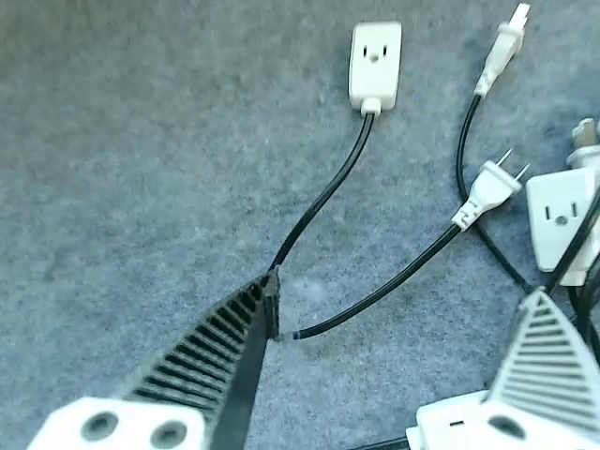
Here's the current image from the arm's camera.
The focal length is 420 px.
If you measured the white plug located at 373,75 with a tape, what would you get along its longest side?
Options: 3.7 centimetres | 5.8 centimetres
5.8 centimetres
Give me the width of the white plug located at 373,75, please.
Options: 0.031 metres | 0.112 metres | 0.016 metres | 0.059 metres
0.031 metres
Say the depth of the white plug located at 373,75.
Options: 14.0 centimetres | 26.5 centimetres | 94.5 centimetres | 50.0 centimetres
26.5 centimetres
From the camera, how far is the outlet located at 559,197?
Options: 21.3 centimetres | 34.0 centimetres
21.3 centimetres
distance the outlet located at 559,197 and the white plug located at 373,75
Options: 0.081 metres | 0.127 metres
0.127 metres
